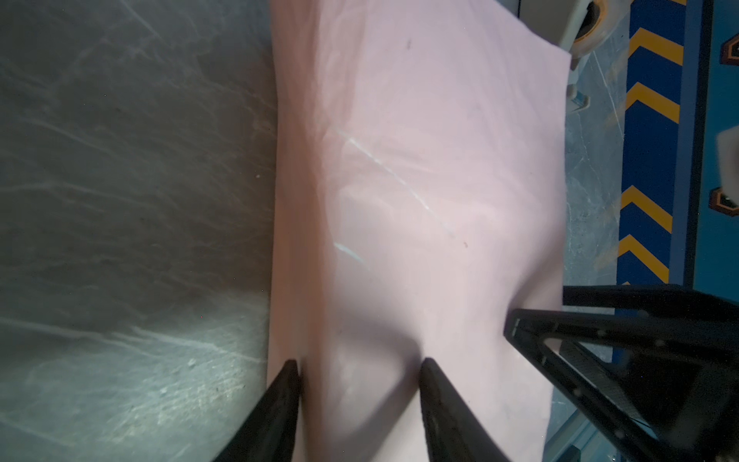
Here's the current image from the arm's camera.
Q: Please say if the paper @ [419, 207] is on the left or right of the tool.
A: right
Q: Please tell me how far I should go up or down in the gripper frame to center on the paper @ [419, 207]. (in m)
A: up by 0.06
